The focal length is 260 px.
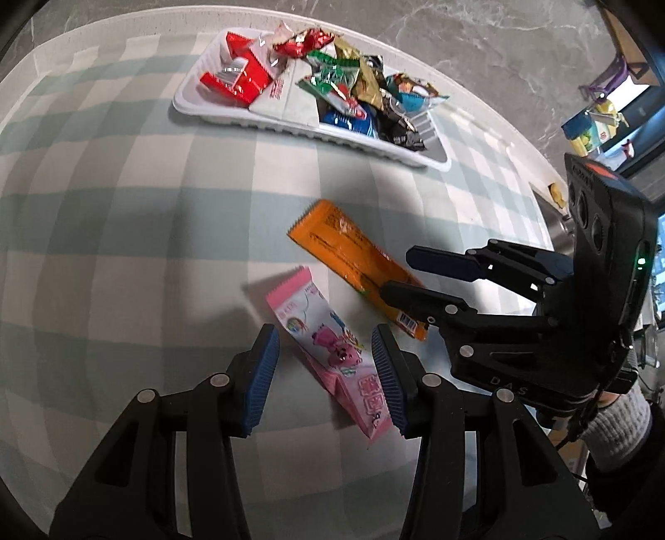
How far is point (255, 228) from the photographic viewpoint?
163 mm

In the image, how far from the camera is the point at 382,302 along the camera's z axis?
175 millimetres

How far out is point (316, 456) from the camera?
0.13 meters

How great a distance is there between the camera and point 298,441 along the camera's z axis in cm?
12.9

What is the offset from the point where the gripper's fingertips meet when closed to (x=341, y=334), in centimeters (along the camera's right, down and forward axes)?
(0.9, 0.2, 0.8)

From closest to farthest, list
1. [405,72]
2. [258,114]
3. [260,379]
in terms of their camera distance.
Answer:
[260,379], [258,114], [405,72]

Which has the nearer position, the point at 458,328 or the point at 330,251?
the point at 458,328

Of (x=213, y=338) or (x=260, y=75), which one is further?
(x=260, y=75)

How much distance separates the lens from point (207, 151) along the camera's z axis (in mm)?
167

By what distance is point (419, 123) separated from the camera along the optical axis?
0.26 m

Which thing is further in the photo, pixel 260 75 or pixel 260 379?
pixel 260 75

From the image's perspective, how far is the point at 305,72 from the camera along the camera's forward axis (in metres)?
0.17

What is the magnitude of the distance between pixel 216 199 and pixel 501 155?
535mm

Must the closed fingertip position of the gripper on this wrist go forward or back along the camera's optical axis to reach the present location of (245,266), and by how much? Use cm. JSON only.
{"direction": "forward", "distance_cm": 2.2}

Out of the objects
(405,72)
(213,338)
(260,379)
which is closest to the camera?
(260,379)

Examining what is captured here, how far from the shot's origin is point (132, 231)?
0.13 m

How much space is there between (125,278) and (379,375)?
150 mm

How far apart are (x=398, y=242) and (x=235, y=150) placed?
150mm

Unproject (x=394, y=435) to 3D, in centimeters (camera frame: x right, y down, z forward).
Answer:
(5.0, 12.2, 15.1)

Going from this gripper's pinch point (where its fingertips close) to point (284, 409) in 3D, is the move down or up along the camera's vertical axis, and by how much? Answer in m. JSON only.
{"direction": "down", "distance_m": 0.050}

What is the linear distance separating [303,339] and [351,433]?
0.08 m

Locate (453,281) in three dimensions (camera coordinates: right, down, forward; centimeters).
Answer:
(11.9, 1.4, 21.7)

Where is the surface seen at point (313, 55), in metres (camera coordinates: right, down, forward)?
(-0.010, -0.184, 0.168)

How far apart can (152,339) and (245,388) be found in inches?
3.35

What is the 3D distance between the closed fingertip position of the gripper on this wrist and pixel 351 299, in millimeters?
47

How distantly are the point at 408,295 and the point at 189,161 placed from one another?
17.6 cm

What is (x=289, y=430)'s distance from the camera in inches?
5.13
